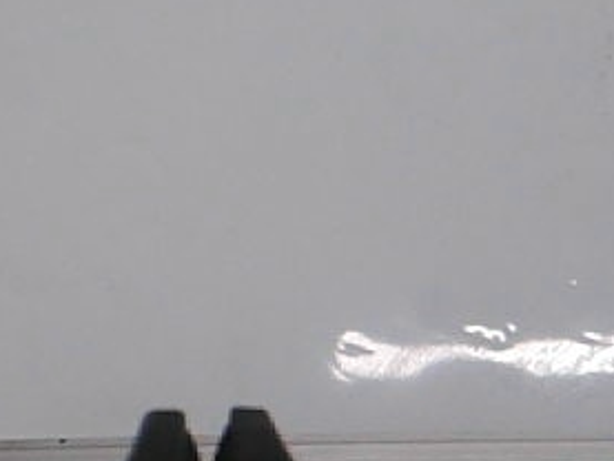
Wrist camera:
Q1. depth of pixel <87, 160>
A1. 34.0cm

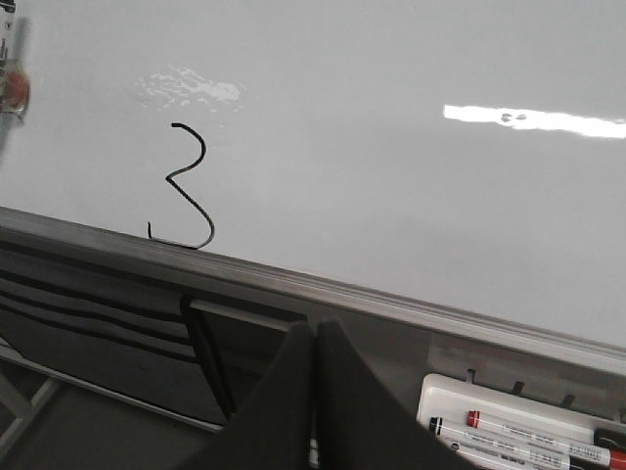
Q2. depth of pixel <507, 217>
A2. 30.5cm

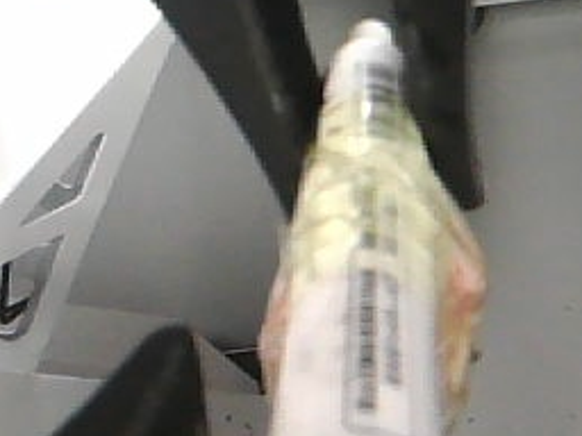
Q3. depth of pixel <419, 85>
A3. 14.1cm

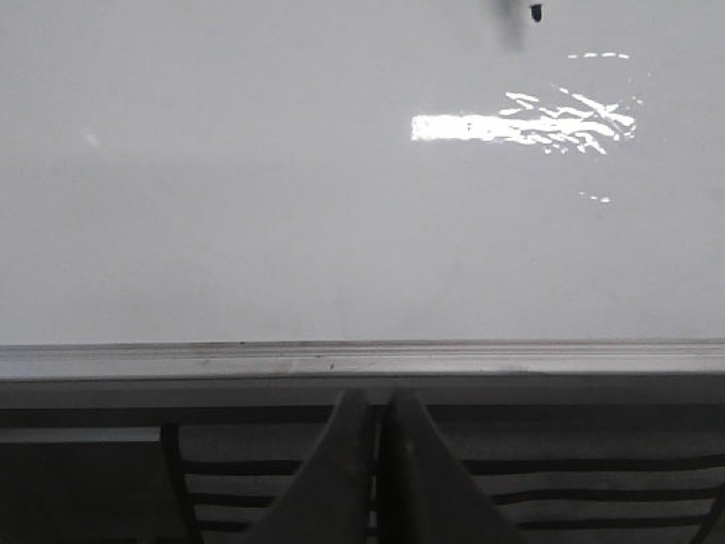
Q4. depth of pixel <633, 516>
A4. 50.3cm

